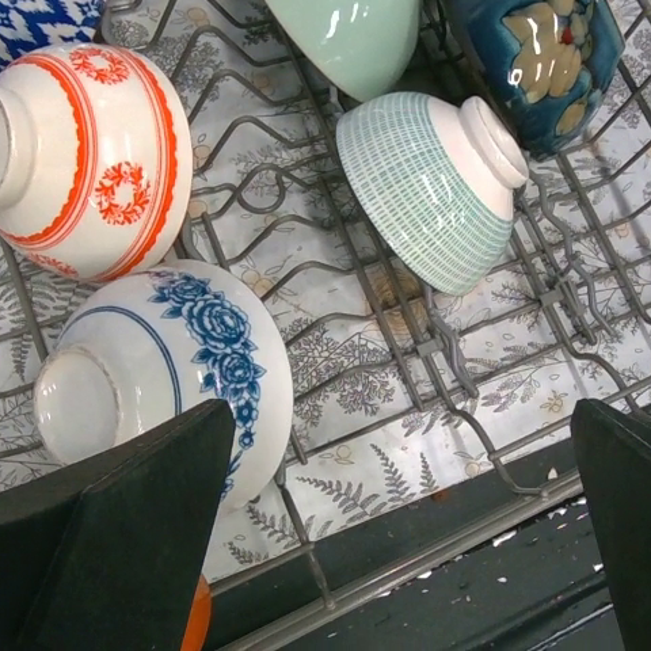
What's the distance between the gripper's fingertips and the dark blue flowered bowl at pixel column 540, row 46?
A) 20.9 centimetres B) 44.5 centimetres
A) 20.9 centimetres
Which way is the pale green bowl at pixel column 357, row 34, left or right of the gripper jaws?
A) left B) right
A) left
What's the horizontal offset of the blue-and-white bowl at pixel column 168, row 342 from the tool tip in this view?
A) 9.0 centimetres to the right B) 9.0 centimetres to the left
B) 9.0 centimetres to the left
